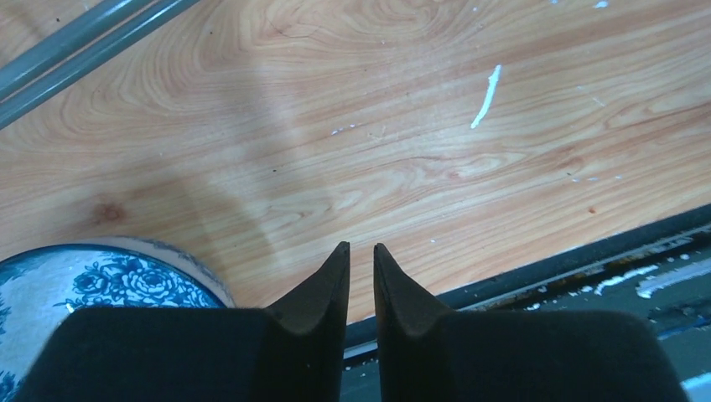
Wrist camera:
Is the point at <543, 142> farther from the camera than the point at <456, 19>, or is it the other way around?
the point at <543, 142>
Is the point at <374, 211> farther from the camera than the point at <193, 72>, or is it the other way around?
the point at <374, 211>
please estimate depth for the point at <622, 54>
191 mm
